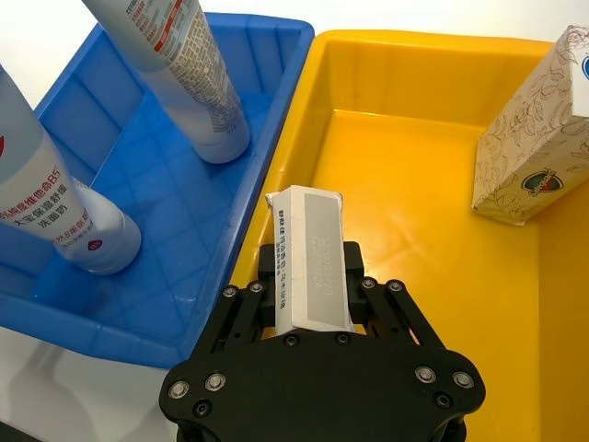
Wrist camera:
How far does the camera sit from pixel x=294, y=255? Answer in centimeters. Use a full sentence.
The range from the camera to pixel x=294, y=255 is 14.9 centimeters.
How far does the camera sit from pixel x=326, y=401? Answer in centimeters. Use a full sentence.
The range from the camera to pixel x=326, y=401 is 10.0 centimeters.
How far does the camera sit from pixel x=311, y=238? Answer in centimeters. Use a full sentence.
The range from the camera to pixel x=311, y=238 is 15.4 centimeters.
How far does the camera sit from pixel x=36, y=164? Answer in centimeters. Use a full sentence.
The range from the camera to pixel x=36, y=164 is 17.5 centimeters.
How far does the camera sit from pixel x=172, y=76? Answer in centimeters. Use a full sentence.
The range from the camera to pixel x=172, y=76 is 19.9 centimeters.
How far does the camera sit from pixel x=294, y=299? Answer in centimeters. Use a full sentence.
The range from the camera to pixel x=294, y=299 is 14.2 centimeters.
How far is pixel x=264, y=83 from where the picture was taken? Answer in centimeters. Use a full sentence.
In camera coordinates, pixel x=264, y=83 has a depth of 30.4 centimeters.
